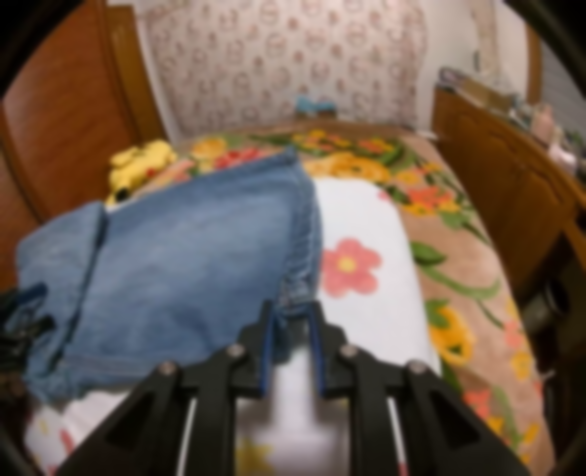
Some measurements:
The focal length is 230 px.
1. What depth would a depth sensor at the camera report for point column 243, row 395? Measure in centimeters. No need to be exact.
Around 6 centimetres
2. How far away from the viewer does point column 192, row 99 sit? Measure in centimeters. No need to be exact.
Around 154 centimetres
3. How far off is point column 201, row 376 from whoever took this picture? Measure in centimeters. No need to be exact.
Around 6 centimetres
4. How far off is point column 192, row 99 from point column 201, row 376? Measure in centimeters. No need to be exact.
Around 213 centimetres
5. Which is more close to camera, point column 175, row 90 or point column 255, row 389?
Point column 255, row 389
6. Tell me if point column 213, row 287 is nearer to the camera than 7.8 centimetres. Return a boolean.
False
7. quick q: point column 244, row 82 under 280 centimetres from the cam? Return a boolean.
True
